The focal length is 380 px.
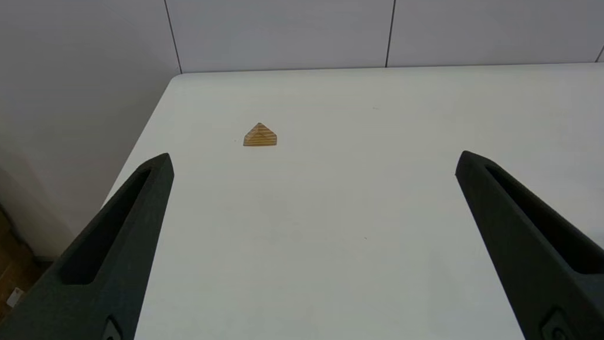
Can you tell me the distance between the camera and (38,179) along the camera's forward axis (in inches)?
36.14

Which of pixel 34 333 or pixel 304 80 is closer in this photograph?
pixel 34 333

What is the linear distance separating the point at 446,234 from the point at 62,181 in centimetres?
91.0

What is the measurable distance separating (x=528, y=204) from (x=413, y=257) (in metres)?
0.315

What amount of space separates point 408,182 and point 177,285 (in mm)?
298

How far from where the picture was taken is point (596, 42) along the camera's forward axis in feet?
2.364

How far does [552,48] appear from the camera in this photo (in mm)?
724

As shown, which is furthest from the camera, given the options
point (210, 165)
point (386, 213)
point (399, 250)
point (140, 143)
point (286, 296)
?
point (140, 143)

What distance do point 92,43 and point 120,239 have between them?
2.466 ft

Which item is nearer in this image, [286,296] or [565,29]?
[286,296]

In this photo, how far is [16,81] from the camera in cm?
74.4

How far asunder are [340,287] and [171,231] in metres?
0.197

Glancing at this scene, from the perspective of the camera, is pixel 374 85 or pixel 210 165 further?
pixel 374 85

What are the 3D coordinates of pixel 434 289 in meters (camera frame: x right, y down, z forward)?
(0.127, 0.115, 0.363)

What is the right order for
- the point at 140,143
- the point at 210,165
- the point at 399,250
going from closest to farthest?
the point at 399,250, the point at 210,165, the point at 140,143

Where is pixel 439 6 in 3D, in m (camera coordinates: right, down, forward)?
(0.240, -0.285, 0.671)

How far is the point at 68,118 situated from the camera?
80.2 centimetres

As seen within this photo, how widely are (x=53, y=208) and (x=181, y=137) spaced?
0.663m

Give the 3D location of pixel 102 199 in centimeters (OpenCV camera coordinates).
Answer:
(-51.8, 7.5, 96.3)

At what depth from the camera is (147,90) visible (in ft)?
2.493

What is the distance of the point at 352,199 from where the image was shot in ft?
1.504

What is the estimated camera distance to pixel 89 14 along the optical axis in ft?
2.172

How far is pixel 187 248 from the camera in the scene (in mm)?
401
